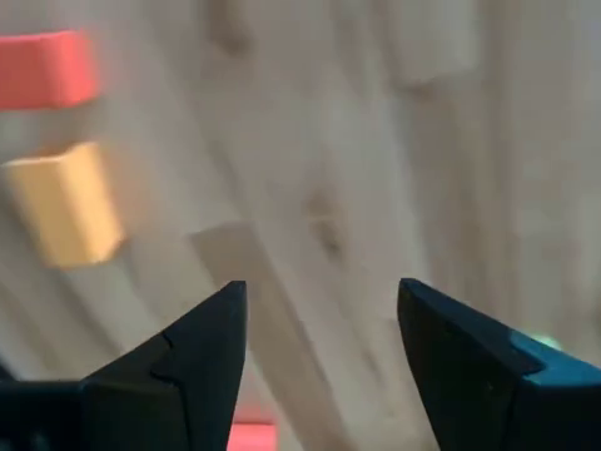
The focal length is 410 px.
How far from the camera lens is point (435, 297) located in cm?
9.2

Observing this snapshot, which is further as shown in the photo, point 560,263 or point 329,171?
point 560,263

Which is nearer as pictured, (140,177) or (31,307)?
(140,177)

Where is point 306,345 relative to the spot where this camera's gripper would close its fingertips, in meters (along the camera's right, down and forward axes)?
(-0.003, 0.069, 0.188)

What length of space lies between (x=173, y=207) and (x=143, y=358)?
0.609 ft

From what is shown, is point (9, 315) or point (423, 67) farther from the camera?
point (9, 315)

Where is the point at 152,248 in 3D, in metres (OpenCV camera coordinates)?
(-0.094, 0.015, 0.254)

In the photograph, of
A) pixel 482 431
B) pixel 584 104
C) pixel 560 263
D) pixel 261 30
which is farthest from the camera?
pixel 560 263

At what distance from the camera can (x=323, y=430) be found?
0.344 metres

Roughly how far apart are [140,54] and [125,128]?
3.9 cm

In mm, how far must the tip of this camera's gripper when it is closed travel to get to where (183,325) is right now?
44

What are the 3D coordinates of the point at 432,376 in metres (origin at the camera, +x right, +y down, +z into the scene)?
(0.028, 0.032, 0.085)

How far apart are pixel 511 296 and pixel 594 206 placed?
0.075 metres

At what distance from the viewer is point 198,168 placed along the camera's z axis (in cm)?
22.7

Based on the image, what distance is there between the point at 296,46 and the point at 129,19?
0.080 m

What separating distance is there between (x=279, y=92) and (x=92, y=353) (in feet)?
0.786

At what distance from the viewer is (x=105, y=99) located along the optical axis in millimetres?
205

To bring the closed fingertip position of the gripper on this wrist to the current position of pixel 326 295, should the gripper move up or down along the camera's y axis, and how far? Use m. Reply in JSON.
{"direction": "down", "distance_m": 0.028}

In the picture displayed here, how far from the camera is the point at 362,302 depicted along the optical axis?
278 millimetres

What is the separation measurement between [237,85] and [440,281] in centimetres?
17.6

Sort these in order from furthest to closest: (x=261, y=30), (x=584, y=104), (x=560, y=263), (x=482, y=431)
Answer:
(x=560, y=263) > (x=584, y=104) > (x=261, y=30) > (x=482, y=431)

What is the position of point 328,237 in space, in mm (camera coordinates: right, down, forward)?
(17, 7, 253)

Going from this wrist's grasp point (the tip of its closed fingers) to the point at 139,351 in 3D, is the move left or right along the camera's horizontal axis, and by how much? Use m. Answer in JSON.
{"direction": "left", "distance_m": 0.034}

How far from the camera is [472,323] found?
0.256 ft

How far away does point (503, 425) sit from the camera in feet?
0.207

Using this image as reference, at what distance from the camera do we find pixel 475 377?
0.231ft

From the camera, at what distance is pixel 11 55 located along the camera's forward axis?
0.168 metres
